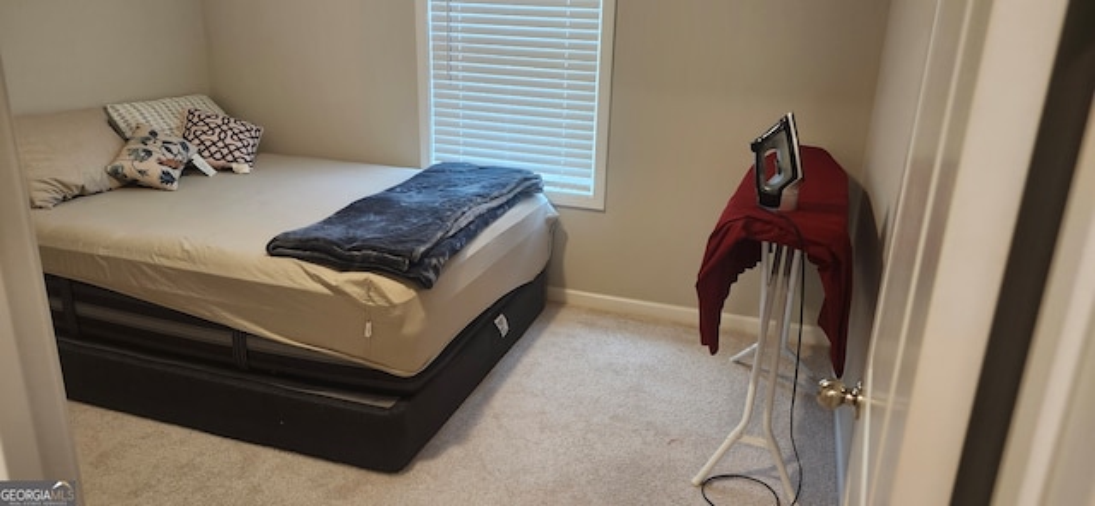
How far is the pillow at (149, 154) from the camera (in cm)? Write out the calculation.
Edges: (119, 151), (181, 176)
Real size ≈ 28.3 cm
Size in the image = √((181 - 119)² + (176 - 151)²) = 67 px
Focal length ≈ 760 px
Depth = focal length · real size / size in the image = 760 · 28.3 / 67 = 321.0 cm
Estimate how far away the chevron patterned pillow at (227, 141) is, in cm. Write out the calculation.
Edges: (182, 133), (257, 151)
Real size ≈ 36.2 cm
Size in the image = √((257 - 182)² + (151 - 133)²) = 77 px
Depth = focal length · real size / size in the image = 760 · 36.2 / 77 = 357.3 cm
